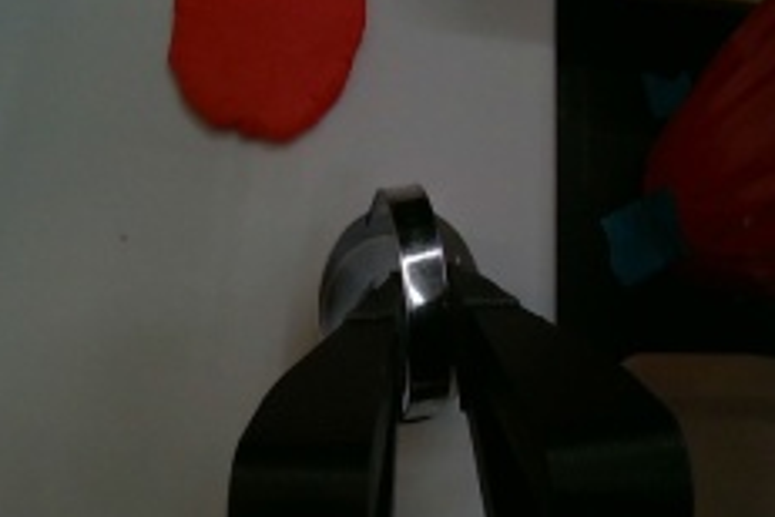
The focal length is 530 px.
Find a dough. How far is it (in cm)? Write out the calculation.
Location: (266, 21)
Endpoints: (177, 1), (354, 54)
Apparent size = √((354 - 177)² + (54 - 1)²) = 185 px
Actual size ≈ 7.7 cm
Depth = focal length · actual size / apparent size = 530 · 7.7 / 185 = 22.1 cm
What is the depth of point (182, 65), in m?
0.218
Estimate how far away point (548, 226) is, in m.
0.230
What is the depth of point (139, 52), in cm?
22.7
